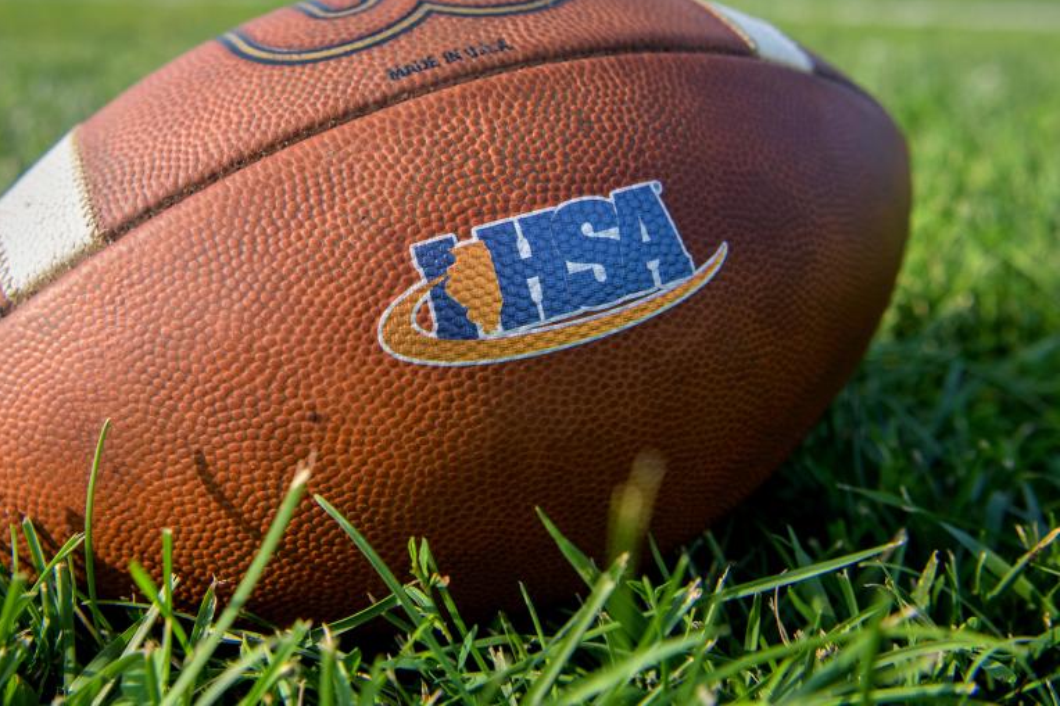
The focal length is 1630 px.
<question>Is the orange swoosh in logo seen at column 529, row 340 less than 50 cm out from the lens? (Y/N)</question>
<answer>Y</answer>
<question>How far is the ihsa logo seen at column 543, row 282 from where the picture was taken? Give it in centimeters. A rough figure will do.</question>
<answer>roughly 39 cm</answer>
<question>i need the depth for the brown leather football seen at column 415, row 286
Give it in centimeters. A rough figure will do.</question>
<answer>roughly 39 cm</answer>
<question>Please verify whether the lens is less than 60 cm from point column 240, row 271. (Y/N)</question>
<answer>Y</answer>
